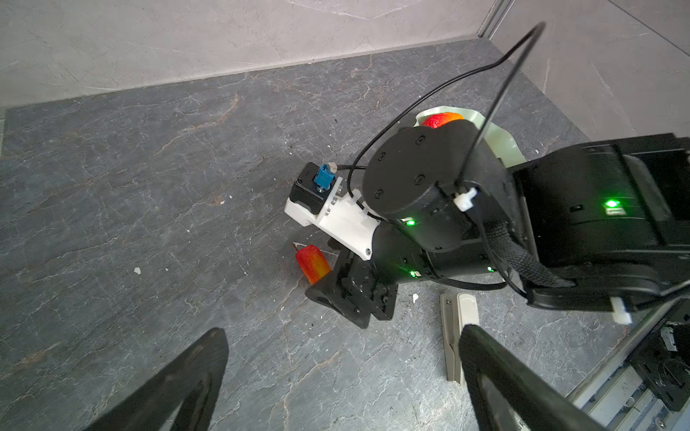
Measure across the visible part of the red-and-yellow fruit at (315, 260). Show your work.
Physical size ≈ 3.4 cm
Edge pixels: (301, 269), (324, 256)
Size in the image = √((324 − 301)² + (269 − 256)²) = 26 px
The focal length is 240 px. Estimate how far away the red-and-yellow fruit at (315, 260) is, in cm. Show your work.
Distance = focal length × physical size / size in the image = 240 × 3.4 / 26 = 31.4 cm
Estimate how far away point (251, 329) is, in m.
0.305
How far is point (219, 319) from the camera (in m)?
0.304
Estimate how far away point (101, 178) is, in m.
0.356
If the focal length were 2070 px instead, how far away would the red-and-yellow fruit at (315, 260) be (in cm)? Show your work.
Distance = focal length × physical size / size in the image = 2070 × 3.4 / 26 = 270.7 cm
